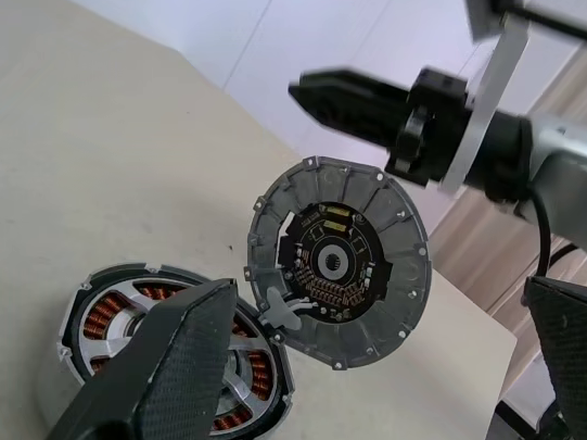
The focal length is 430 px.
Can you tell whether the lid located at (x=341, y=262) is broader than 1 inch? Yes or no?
yes
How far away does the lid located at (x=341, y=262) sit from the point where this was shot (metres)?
about 0.175 metres
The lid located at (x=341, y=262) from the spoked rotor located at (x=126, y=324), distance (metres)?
about 0.090 metres
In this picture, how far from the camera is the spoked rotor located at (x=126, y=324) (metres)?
about 0.169 metres
